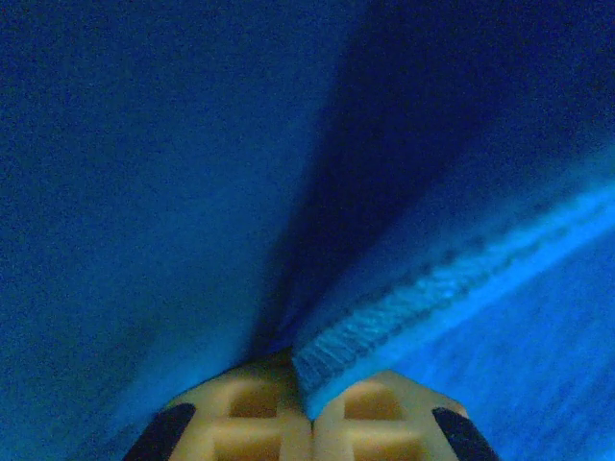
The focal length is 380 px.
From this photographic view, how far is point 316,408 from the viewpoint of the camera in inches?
2.41

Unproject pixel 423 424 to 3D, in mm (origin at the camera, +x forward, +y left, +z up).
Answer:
(58, -18, -30)

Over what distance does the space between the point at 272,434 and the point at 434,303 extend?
32 millimetres

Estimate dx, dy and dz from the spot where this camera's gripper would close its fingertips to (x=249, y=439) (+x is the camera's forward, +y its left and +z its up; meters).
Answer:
(-0.036, 0.010, 0.002)

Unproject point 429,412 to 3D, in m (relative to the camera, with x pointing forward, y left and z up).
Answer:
(0.061, -0.020, -0.030)

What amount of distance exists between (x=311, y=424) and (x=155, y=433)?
0.93 inches

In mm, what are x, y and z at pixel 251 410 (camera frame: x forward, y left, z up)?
(71, 11, -34)

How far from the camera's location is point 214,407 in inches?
2.46

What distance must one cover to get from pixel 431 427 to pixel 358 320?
0.019 metres

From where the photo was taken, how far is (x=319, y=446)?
0.053 metres

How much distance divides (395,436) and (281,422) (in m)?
0.018

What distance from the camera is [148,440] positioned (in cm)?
5.4

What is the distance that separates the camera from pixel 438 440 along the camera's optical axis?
0.176 ft

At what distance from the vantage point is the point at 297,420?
0.194ft

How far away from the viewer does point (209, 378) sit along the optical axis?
79mm

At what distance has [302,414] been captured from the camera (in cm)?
6.1

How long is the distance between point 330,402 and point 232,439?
0.017m

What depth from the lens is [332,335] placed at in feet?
0.202
